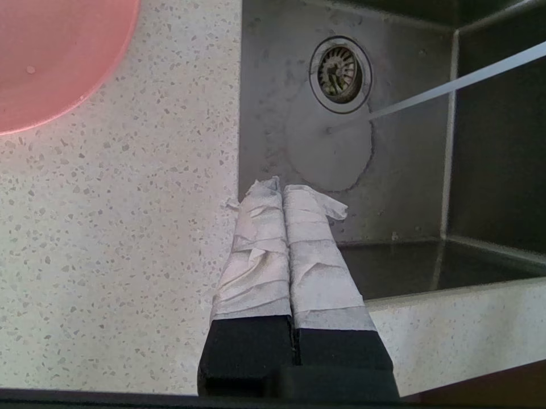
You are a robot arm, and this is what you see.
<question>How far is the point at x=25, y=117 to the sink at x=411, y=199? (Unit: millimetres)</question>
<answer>Approximately 609 mm.</answer>
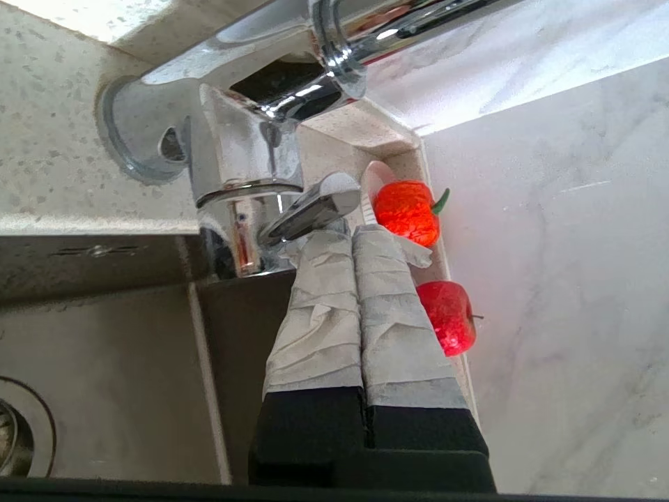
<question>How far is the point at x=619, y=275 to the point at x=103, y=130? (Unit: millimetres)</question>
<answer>Approximately 478 mm.</answer>
